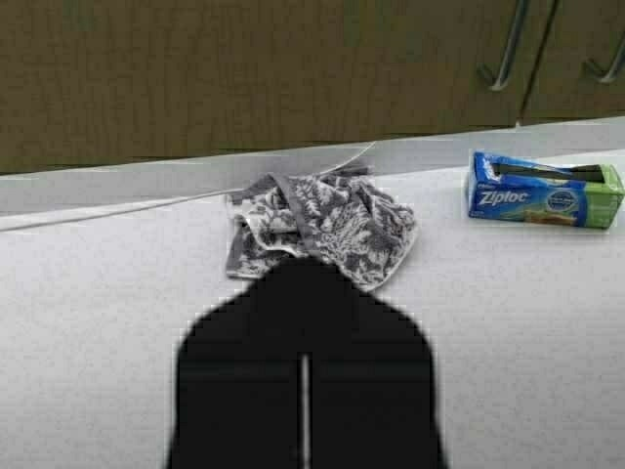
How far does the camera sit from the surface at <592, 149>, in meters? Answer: Its depth is about 0.939 m.
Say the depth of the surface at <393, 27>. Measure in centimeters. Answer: The depth is 38.3 cm.
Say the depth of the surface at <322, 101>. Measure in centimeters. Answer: It's about 40.8 cm away.
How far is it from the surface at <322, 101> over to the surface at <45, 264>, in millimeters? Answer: My estimate is 487 mm.
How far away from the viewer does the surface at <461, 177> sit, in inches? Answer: The depth is 35.2 in.
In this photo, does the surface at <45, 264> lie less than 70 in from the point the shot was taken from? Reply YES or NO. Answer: YES
